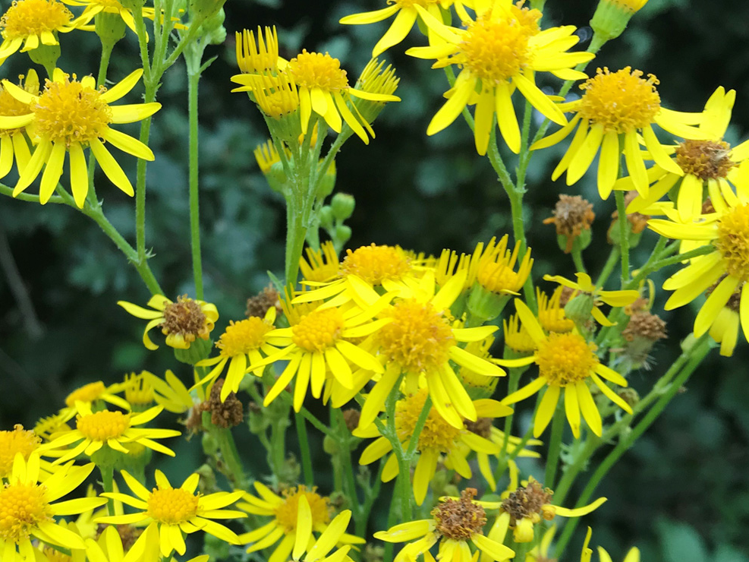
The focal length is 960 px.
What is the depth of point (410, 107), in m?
0.282
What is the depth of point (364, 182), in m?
0.329
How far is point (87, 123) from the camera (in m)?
0.128
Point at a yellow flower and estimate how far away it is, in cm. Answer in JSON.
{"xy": [501, 67], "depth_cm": 12.1}
